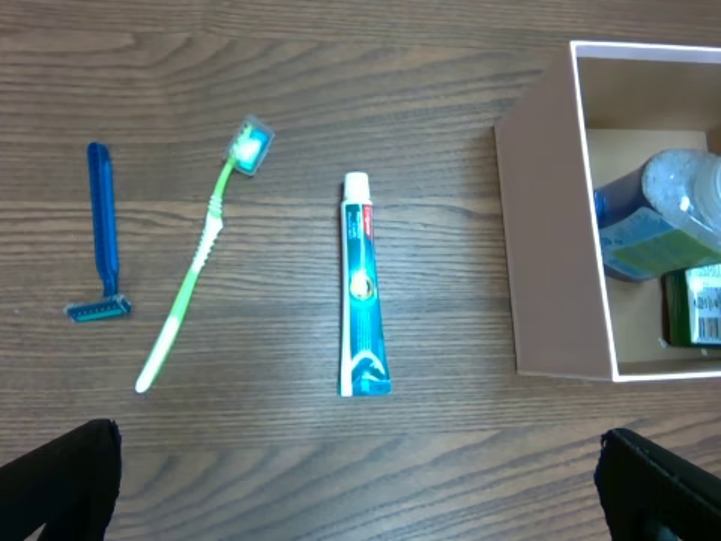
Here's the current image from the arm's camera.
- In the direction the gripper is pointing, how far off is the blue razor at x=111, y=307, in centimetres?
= 18.0
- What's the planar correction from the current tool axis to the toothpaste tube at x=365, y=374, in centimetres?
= 0.3 to the right; 12.2 down
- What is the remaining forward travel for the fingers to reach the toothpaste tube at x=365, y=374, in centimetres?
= 17.8
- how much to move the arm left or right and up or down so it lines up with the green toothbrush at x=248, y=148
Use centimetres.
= 7.5 to the left; 0.4 up
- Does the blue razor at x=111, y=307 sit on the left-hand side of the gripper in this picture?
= Yes.
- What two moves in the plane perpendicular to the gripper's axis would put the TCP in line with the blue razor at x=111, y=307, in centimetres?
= 14.9 to the left; 7.4 down
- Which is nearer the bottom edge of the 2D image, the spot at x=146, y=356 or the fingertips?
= The fingertips.
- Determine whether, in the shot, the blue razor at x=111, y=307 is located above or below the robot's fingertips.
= Above.
